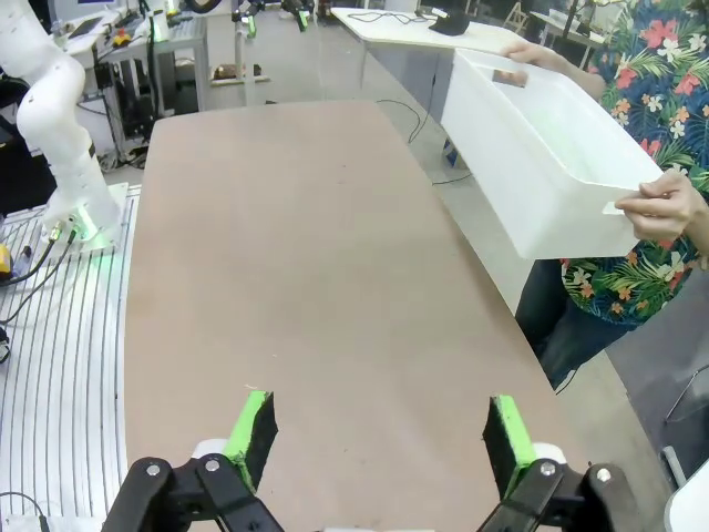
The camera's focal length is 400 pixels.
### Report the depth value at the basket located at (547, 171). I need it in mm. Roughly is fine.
393 mm.

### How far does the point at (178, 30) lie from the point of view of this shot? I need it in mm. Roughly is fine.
1909 mm.

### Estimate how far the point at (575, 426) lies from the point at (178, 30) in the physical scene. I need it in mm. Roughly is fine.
2978 mm.

